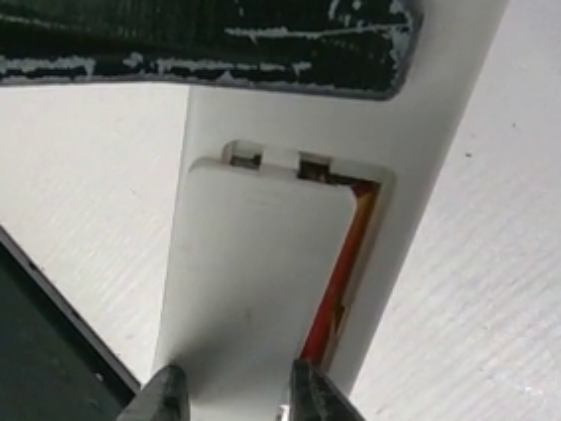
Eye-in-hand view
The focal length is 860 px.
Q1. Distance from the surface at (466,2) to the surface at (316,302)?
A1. 5.1 centimetres

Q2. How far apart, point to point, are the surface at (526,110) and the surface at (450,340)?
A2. Just about 8.6 centimetres.

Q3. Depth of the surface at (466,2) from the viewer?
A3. About 10.2 centimetres.

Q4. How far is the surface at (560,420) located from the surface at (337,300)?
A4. About 19.6 centimetres, straight-line.

